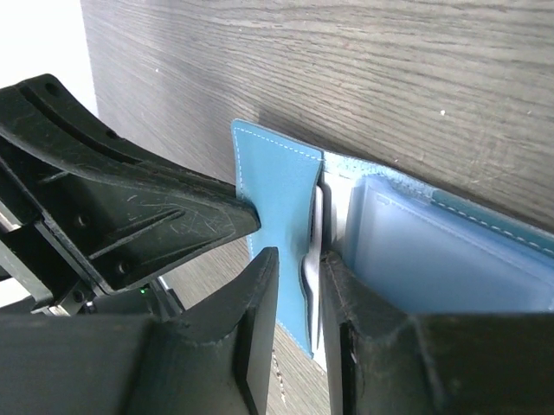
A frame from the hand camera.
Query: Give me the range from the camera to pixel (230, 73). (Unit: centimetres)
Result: About 19.2 centimetres.
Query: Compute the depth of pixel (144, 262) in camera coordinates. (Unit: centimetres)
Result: Somewhere near 19.2 centimetres.
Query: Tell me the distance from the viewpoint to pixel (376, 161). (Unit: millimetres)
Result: 120 millimetres, roughly.
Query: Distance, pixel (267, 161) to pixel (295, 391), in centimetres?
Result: Around 13.2 centimetres.
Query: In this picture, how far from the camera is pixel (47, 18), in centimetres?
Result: It's roughly 49.8 centimetres from the lens.
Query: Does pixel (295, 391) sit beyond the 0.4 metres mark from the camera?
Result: No.
